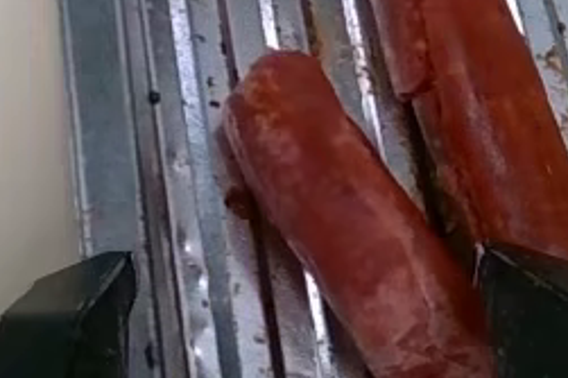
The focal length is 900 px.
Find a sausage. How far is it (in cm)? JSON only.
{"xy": [458, 59], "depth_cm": 12.5}
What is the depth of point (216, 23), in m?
0.136
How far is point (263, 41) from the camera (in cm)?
13.5
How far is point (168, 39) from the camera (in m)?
0.133
